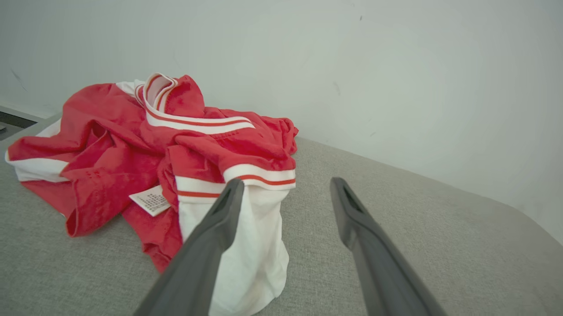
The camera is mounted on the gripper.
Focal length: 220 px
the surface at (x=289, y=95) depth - 577 mm.
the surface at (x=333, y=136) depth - 643 mm.
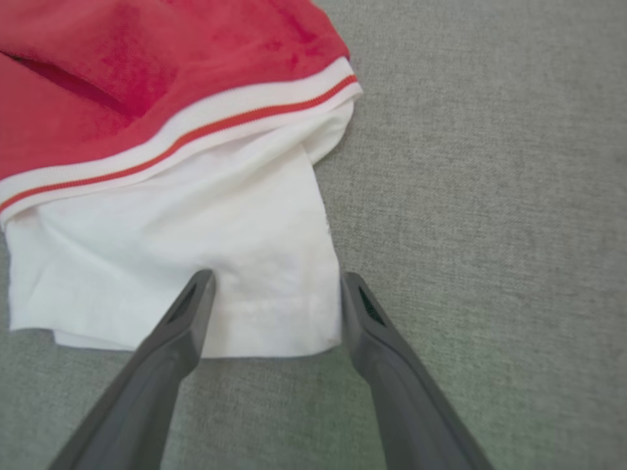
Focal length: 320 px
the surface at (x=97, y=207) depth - 103 mm.
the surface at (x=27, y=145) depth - 116 mm.
